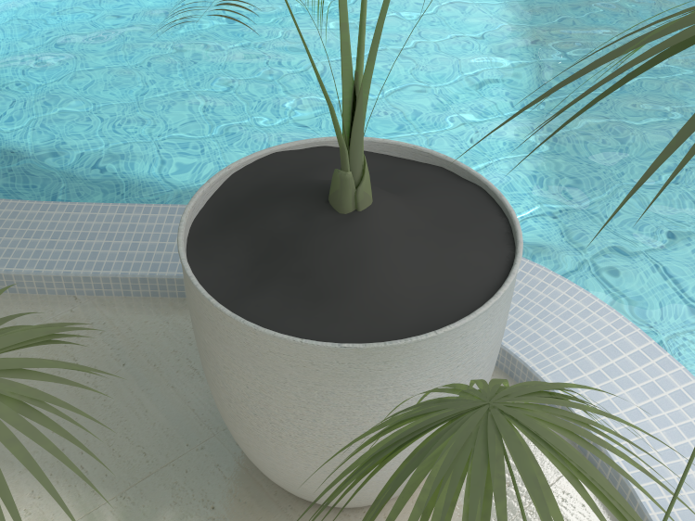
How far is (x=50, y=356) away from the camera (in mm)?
2195

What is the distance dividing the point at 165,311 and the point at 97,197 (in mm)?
1051

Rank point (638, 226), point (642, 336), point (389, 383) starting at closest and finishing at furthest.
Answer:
point (389, 383) < point (642, 336) < point (638, 226)

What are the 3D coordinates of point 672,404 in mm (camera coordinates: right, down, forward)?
(780, 346, 1993)

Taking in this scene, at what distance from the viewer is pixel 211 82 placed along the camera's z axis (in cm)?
395

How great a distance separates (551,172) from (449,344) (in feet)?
7.04

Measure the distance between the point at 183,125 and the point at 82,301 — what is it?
1462 millimetres

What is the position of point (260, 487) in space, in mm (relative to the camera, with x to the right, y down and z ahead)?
(-198, 515, 1893)

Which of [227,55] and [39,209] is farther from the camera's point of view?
[227,55]

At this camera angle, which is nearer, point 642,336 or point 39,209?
point 642,336

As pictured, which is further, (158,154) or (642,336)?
(158,154)

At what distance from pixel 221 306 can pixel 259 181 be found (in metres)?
0.40

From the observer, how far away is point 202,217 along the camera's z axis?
165 cm

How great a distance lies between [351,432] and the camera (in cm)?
149

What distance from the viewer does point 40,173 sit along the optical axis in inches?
131

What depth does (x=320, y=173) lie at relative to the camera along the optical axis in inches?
68.0

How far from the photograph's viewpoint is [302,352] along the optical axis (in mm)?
1365

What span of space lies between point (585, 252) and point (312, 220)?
173cm

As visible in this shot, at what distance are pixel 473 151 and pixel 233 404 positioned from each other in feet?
7.20

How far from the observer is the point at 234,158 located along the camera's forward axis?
343 cm

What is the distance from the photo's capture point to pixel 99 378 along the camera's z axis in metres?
2.14

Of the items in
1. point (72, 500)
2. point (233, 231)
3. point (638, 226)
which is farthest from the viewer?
point (638, 226)

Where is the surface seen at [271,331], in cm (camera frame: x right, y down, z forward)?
(-13, 12, 136)
